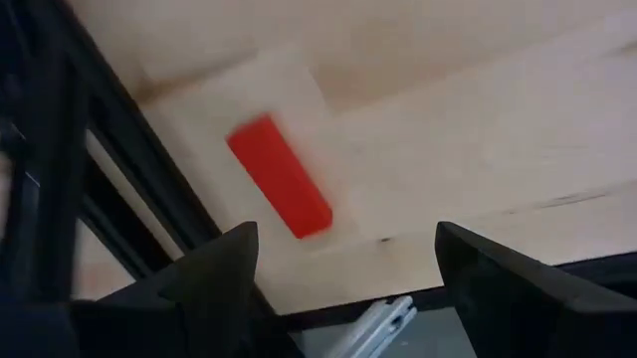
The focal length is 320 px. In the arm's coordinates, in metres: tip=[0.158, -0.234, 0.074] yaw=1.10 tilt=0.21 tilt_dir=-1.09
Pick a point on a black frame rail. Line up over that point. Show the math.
Black frame rail: pixel (150, 175)
Going straight down, the gripper lands at: (357, 136)
Offset right in the picture ~ -0.130 m
Offset up in the picture ~ -0.026 m
Picture right, in the arm's axes = (cos(yaw), sin(yaw)) = (cos(1.10), sin(1.10)) = (0.454, 0.891)
Picture up, in the arm's axes = (-sin(yaw), cos(yaw)) = (-0.891, 0.454)
Move = offset right * picture right + offset up * picture up = -0.130 * (0.454, 0.891) + (-0.026) * (-0.891, 0.454) = (-0.036, -0.128) m
New position = tip + move = (0.158, -0.234) + (-0.036, -0.128) = (0.122, -0.362) m
Distance to move = sqrt((-0.036)**2 + (-0.128)**2) = 0.133 m
Lined up before the move (within 0.02 m)? 0.133 >= 0.02, so no
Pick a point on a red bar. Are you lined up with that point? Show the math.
Red bar: pixel (279, 176)
Going straight down, the gripper lands at: (357, 136)
Offset right in the picture ~ -0.049 m
Offset up in the picture ~ -0.028 m
Picture right, in the arm's axes = (cos(yaw), sin(yaw)) = (cos(1.10), sin(1.10)) = (0.454, 0.891)
Picture up, in the arm's axes = (-sin(yaw), cos(yaw)) = (-0.891, 0.454)
Move = offset right * picture right + offset up * picture up = -0.049 * (0.454, 0.891) + (-0.028) * (-0.891, 0.454) = (0.003, -0.056) m
New position = tip + move = (0.158, -0.234) + (0.003, -0.056) = (0.161, -0.290) m
Distance to move = sqrt(0.003**2 + (-0.056)**2) = 0.056 m
Lined up (within 0.02 m)? 0.056 >= 0.02, so no
